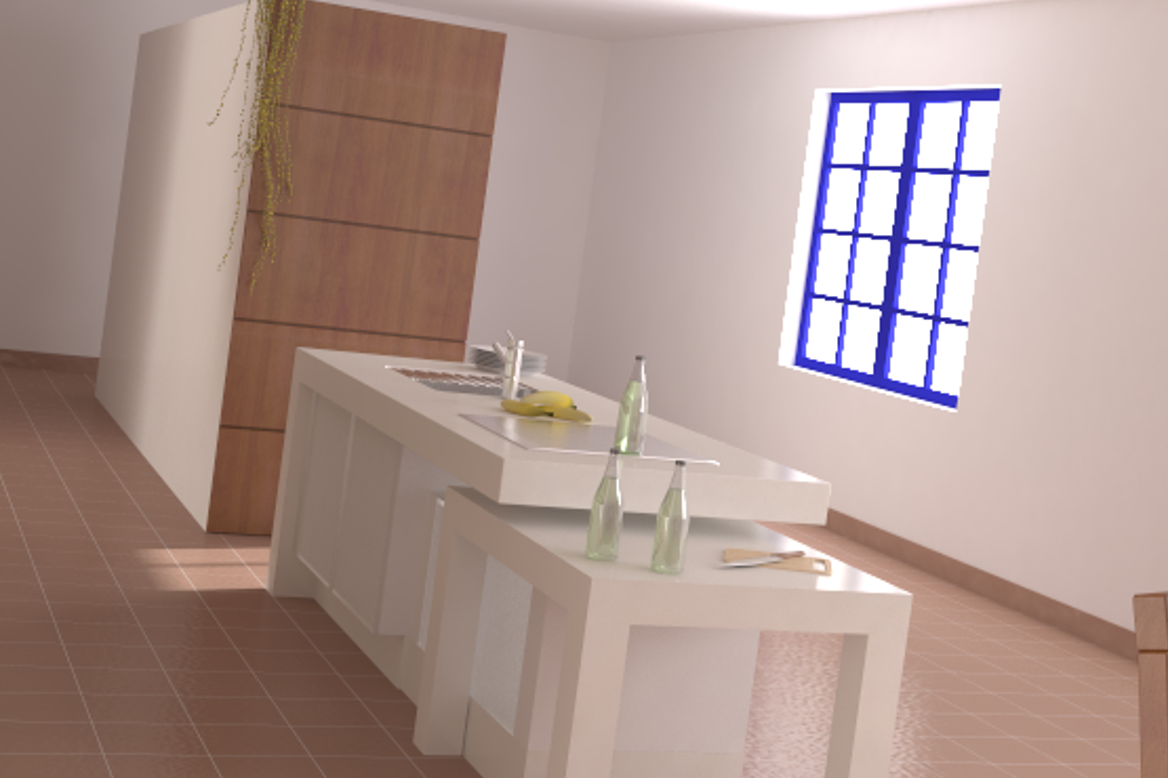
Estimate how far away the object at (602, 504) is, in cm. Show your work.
Edge pixels: (613, 448), (600, 561)
Actual size ≈ 23.7 cm
Size in the image = √((613 - 600)² + (561 - 448)²) = 114 px
Focal length ≈ 1870 px
Depth = focal length · actual size / size in the image = 1870 · 23.7 / 114 = 388.8 cm
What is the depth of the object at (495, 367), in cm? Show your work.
Edge pixels: (466, 364), (546, 363)
Actual size ≈ 26.5 cm
Size in the image = √((546 - 466)² + (364 - 363)²) = 80 px
Depth = focal length · actual size / size in the image = 1870 · 26.5 / 80 = 619.4 cm
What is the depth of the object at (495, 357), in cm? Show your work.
Edge pixels: (467, 358), (544, 353)
Actual size ≈ 25.7 cm
Size in the image = √((544 - 467)² + (358 - 353)²) = 77 px
Depth = focal length · actual size / size in the image = 1870 · 25.7 / 77 = 624.1 cm
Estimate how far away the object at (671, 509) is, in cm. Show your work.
Edge pixels: (681, 459), (665, 573)
Actual size ≈ 23.7 cm
Size in the image = √((681 - 665)² + (573 - 459)²) = 115 px
Depth = focal length · actual size / size in the image = 1870 · 23.7 / 115 = 385.4 cm
